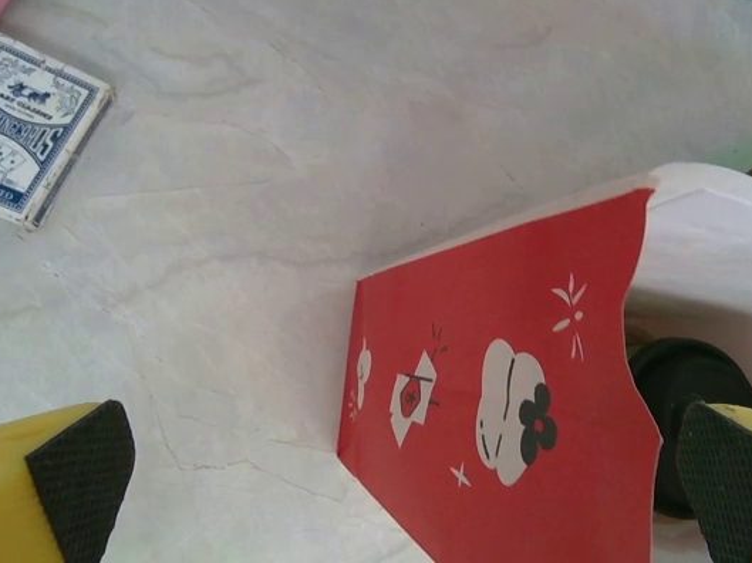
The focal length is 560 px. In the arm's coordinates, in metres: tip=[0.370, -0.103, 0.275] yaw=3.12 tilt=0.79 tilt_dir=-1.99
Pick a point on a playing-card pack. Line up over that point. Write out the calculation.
Playing-card pack: pixel (26, 125)
Where the gripper would land: (246, 391)
Gap right in the picture ≈ -0.125 m
Gap up in the picture ≈ 0.139 m
Picture right, in the arm's axes = (cos(yaw), sin(yaw)) = (cos(3.12), sin(3.12)) = (-1.000, 0.022)
Picture up, in the arm's axes = (-sin(yaw), cos(yaw)) = (-0.022, -1.000)
Move = gap right · picture right + gap up · picture up = -0.125 · (-1.000, 0.022) + 0.139 · (-0.022, -1.000) = (0.122, -0.142) m
Goal = tip + move = (0.370, -0.103) + (0.122, -0.142) = (0.492, -0.245) m
Distance to move = √(0.122² + (-0.142)²) = 0.187 m
Already lined up (within 0.02 m)? 0.187 ≥ 0.02, so no
